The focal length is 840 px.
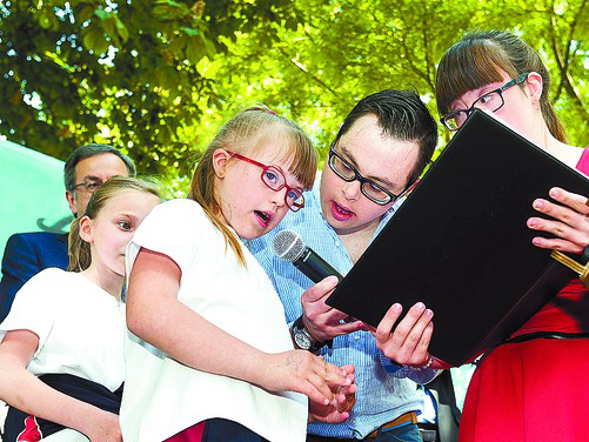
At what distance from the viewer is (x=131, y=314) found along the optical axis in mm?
1896

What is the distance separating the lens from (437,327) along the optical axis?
2199 mm

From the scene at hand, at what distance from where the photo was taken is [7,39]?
7856 mm

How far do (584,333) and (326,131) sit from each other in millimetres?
7261

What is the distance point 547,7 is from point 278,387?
26.3 ft

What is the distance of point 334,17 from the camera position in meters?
9.11

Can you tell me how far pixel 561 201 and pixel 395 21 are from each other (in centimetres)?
718

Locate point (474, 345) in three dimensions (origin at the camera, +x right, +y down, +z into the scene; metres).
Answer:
(0.47, 0.33, 2.22)

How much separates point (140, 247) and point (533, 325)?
1.05 meters

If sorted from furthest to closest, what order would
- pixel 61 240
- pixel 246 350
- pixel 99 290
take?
1. pixel 61 240
2. pixel 99 290
3. pixel 246 350

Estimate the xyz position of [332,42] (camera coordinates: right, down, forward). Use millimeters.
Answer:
(402, -1906, 8995)

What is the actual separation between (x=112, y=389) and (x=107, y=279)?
0.44 meters

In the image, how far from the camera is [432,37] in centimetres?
867

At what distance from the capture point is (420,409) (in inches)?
114

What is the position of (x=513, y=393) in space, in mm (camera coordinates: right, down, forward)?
(581, 458, 2253)

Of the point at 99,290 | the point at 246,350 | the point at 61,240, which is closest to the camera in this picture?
the point at 246,350

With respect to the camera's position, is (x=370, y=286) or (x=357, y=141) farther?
(x=357, y=141)

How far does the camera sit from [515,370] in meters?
2.26

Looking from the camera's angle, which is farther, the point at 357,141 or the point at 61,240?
the point at 61,240

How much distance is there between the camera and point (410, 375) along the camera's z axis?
266 cm

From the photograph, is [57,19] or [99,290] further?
[57,19]

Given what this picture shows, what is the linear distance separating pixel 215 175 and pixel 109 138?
6226 millimetres

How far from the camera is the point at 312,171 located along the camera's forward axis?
2407mm
